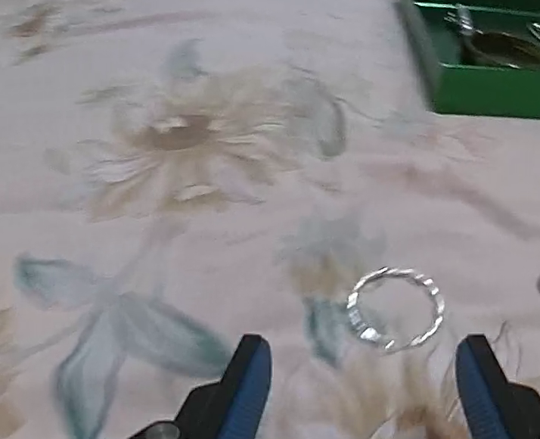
Query: How far does the camera sit from pixel (x=302, y=56)?
A) 96.0 cm
B) 32.6 cm
C) 164.6 cm
D) 56.0 cm
Result: B)
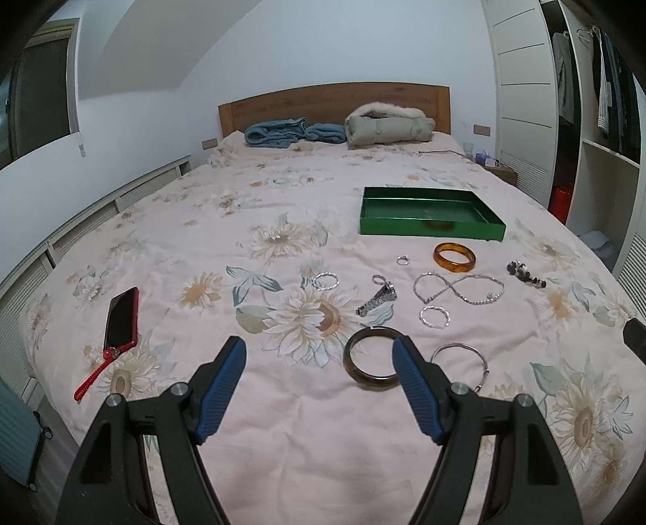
Query: How far does the camera sit from pixel (x=143, y=391)?
A) 4.1 cm
B) 12.2 cm
C) 7.1 cm
D) 20.8 cm
Result: D)
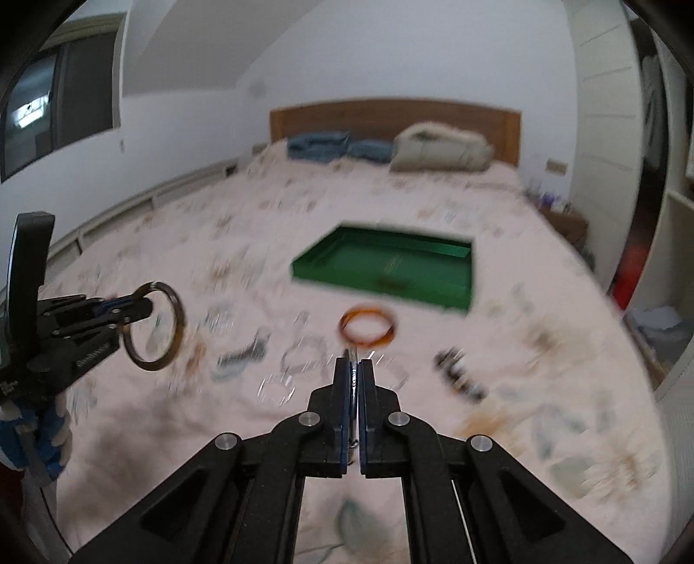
Query: How far does the camera sit from pixel (x=461, y=78)?
A) 212.7 cm
B) 122.8 cm
Result: B)
